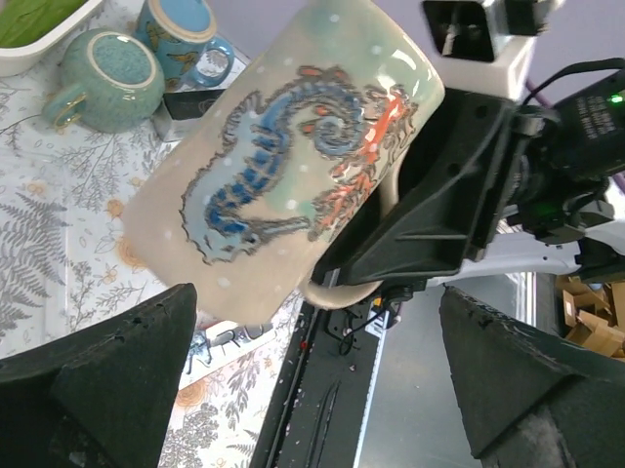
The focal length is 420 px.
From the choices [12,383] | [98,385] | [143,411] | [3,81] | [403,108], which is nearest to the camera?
[12,383]

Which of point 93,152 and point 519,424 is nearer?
point 519,424

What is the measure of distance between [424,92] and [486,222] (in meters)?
0.11

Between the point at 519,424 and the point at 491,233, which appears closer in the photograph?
the point at 519,424

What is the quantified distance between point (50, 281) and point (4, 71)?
0.23 metres

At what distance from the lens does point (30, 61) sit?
44.9 centimetres

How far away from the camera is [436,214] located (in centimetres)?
23.6

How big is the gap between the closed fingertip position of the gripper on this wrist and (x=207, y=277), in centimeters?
5.0

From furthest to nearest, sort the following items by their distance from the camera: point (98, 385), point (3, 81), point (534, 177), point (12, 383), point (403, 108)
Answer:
point (3, 81) → point (534, 177) → point (403, 108) → point (98, 385) → point (12, 383)

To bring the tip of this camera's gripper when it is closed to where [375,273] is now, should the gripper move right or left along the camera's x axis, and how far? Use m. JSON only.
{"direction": "right", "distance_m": 0.032}

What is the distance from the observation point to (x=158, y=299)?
12.1 cm

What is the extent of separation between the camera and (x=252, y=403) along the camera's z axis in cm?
52.5

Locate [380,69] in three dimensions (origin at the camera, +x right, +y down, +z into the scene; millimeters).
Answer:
(25, -61, 154)

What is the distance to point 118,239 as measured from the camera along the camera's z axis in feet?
1.62

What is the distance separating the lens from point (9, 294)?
0.41 m

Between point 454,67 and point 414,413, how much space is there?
593 mm

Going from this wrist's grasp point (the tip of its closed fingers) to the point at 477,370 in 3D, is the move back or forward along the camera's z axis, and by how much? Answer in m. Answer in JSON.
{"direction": "back", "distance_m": 0.040}

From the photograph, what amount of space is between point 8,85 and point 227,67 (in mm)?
254

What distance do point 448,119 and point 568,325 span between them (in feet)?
10.04

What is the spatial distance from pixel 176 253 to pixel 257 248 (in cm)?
3.4

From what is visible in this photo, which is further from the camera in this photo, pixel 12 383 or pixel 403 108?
pixel 403 108

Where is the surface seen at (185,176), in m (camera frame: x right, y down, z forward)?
(-0.051, -0.023, 0.168)

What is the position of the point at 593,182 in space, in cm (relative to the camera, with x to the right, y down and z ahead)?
(20.7, -3.8, 30.3)

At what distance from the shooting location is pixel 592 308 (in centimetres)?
294.0

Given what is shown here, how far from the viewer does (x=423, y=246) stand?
239 mm

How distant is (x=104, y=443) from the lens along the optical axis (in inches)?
3.43

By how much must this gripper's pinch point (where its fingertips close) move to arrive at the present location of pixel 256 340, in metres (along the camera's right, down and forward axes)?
(-0.068, 0.109, 0.360)
